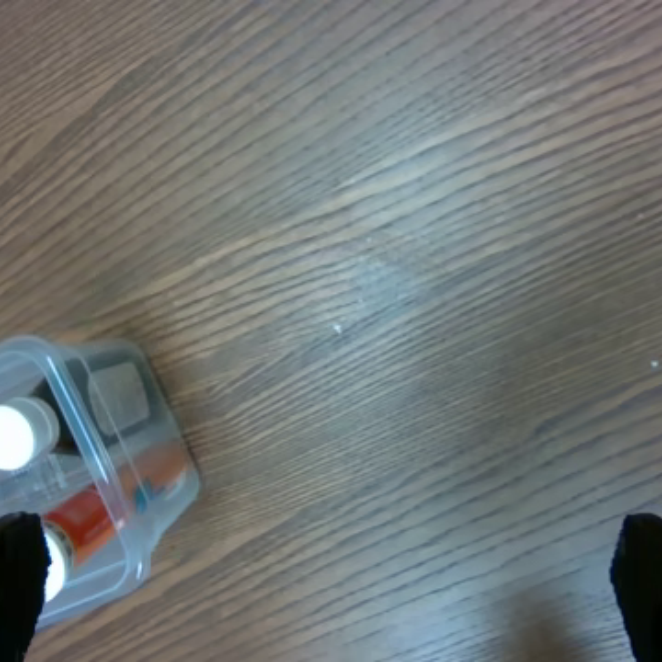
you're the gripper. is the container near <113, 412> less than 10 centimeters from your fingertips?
no
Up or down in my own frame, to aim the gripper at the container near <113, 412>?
down
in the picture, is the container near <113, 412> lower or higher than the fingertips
higher
